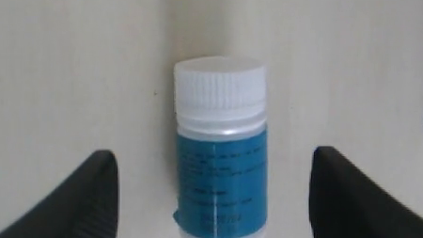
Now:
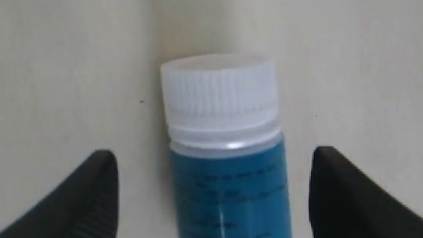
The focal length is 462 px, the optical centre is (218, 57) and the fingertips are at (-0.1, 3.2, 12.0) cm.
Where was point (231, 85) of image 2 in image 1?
[232, 85]
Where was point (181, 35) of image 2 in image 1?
[190, 38]
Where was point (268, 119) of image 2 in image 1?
[257, 112]
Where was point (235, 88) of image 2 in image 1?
[235, 88]
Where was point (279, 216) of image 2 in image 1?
[259, 186]
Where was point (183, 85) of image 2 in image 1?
[193, 83]
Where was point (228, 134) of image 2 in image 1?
[226, 123]
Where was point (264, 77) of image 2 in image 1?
[257, 79]
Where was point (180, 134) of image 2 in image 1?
[186, 122]
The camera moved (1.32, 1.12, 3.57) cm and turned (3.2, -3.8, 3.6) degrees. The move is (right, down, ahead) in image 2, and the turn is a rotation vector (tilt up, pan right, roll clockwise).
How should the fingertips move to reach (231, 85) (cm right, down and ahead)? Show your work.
In image 1: (232, 85)
Lens distortion: small
Without the rotation = (232, 85) rotated by (-3.2, 3.8, -3.6) degrees = (265, 109)
Shift in x = 265 - 231 = 34 px
Pixels from centre = 265 - 218 = 47 px
Depth = (focal length × move right - pixels from centre × move ahead) / shift = (462 × 1.32 - 47 × 3.57) / 34 = (609.84 - 167.79) / 34 = 442.05 / 34 = 13.0 cm
Right of the camera = (x - centre x) × depth / focal length = (231 - 218) × 13.0 / 462 = 0.4 cm
Down from the camera = (y - centre y) × depth / focal length = (85 - 57) × 13.0 / 462 = 0.8 cm
From the fingertips = (right, down, depth) - fingertips = (0.4, 0.8, 13.0) - (-0.1, 3.2, 12.0) = (0.5, -2.4, 1.0) cm
Between the fingers? no
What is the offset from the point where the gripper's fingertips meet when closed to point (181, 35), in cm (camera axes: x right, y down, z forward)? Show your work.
In image 1: (190, 38)
Lens distortion: small
Without the rotation = (190, 38) rotated by (-3.2, 3.8, -3.6) degrees = (220, 65)
Shift in x = 220 - 181 = 39 px
Pixels from centre = 220 - 218 = 2 px
Depth = (focal length × move right - pixels from centre × move ahead) / shift = (462 × 1.32 - 2 × 3.57) / 39 = (609.84 - 7.14) / 39 = 602.7 / 39 = 15.5 cm
Right of the camera = (x - centre x) × depth / focal length = (181 - 218) × 15.5 / 462 = -1.2 cm
Down from the camera = (y - centre y) × depth / focal length = (35 - 57) × 15.5 / 462 = -0.7 cm
From the fingertips = (right, down, depth) - fingertips = (-1.2, -0.7, 15.5) - (-0.1, 3.2, 12.0) = (-1.1, -3.9, 3.5) cm
Between the fingers? no
